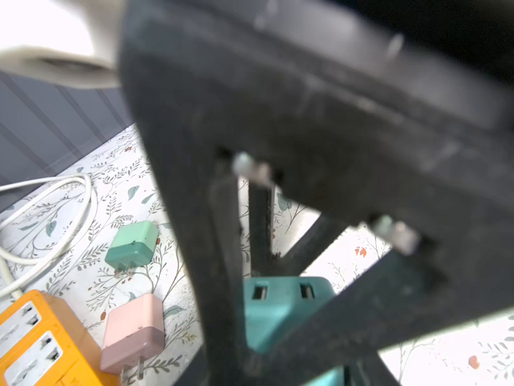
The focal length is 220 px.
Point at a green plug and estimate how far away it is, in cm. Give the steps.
Pixel: (131, 245)
Edges: (114, 237), (153, 255)
Size in pixels = √((153 - 114)² + (255 - 237)²) = 43 px
True size ≈ 4.9 cm
Depth = focal length · true size / size in pixels = 220 · 4.9 / 43 = 25.1 cm
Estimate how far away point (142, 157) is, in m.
0.415
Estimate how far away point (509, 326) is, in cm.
17.0
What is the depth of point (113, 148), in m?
0.452
